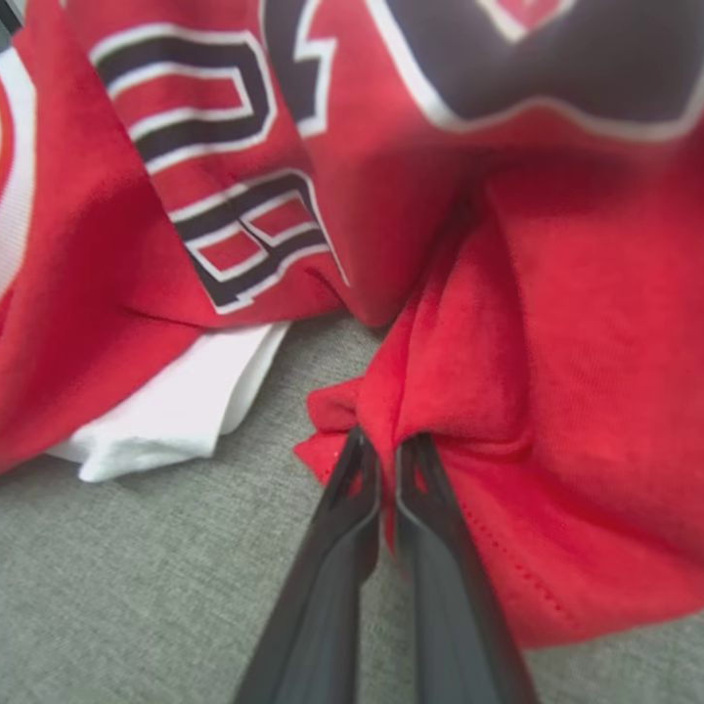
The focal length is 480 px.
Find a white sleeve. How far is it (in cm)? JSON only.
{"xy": [166, 423], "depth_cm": 11.5}
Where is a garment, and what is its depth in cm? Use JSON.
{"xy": [618, 189], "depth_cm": 6.9}
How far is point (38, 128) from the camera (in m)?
0.106
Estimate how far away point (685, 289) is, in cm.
7.0
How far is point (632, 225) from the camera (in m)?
0.070
